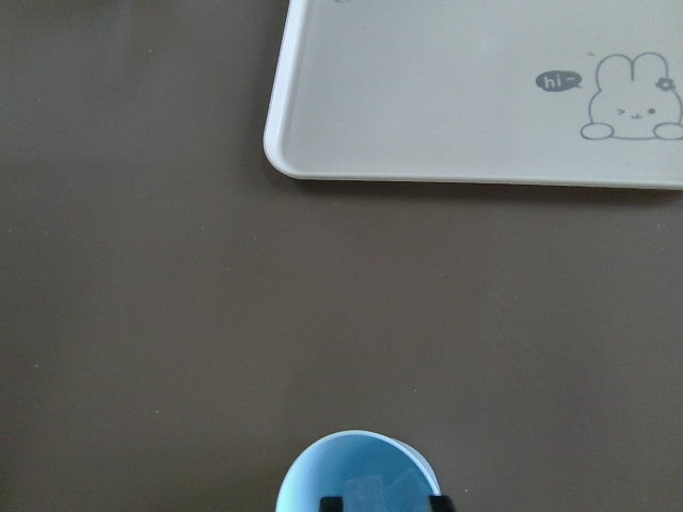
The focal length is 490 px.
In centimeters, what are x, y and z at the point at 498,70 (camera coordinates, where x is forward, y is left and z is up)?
(34.4, -10.9, 12.8)

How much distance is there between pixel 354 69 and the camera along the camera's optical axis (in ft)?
1.23

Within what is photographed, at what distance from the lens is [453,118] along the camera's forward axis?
343 mm

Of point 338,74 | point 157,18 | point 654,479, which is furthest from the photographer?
point 157,18

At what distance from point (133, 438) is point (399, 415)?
0.19m

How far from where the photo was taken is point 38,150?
44.5 cm

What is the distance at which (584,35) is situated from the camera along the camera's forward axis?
33.4 cm

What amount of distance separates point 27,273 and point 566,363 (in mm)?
414

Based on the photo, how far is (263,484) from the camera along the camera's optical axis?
311mm

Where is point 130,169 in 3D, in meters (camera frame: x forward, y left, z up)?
(0.410, 0.176, 0.071)

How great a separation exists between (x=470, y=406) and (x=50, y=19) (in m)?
0.53

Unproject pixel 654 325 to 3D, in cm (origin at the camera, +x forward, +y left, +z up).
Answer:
(27.8, -17.6, -4.0)

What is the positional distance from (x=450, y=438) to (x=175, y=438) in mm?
184

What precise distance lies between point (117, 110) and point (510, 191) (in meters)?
0.34

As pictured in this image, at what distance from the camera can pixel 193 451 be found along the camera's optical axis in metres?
0.33

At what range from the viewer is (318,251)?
345 millimetres

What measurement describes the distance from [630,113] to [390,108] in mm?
156

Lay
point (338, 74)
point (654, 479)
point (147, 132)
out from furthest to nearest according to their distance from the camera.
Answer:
point (147, 132)
point (338, 74)
point (654, 479)

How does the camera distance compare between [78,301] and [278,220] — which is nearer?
[278,220]

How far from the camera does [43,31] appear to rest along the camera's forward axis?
489mm

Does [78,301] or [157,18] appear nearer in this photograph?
[78,301]

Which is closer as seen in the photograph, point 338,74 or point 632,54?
point 632,54

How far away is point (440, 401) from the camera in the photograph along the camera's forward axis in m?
0.30
